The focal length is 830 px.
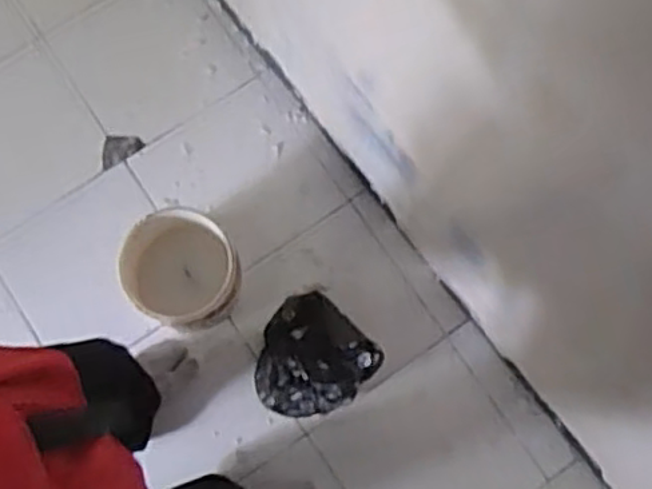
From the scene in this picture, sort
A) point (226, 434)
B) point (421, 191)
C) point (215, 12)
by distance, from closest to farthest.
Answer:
point (421, 191)
point (226, 434)
point (215, 12)

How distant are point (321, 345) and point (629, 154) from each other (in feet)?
2.69

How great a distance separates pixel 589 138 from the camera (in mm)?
735

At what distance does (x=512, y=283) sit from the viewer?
114.6 cm

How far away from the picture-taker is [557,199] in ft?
2.89

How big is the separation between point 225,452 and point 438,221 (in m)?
0.55

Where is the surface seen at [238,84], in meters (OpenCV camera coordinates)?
(-0.170, -0.310, 1.605)

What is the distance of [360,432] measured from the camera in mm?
1483

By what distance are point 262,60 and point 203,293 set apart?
469 mm

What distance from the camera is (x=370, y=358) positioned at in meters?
1.36

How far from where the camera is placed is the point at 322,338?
1.43m

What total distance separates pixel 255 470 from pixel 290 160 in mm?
574

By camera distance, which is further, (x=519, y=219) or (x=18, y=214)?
(x=18, y=214)

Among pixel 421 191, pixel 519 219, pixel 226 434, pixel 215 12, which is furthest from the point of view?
pixel 215 12

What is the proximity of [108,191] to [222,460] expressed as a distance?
545 millimetres

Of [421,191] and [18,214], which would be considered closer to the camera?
[421,191]

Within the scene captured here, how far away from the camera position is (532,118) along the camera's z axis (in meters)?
0.82

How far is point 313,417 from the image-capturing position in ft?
4.80

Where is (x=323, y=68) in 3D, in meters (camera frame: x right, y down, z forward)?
(-0.004, -0.316, 1.489)

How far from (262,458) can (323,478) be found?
11.7 centimetres

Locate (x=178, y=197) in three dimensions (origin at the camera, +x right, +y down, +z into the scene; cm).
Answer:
(-28.1, -9.0, 157.0)

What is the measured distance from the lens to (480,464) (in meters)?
1.48

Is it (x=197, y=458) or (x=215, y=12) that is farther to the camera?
(x=215, y=12)
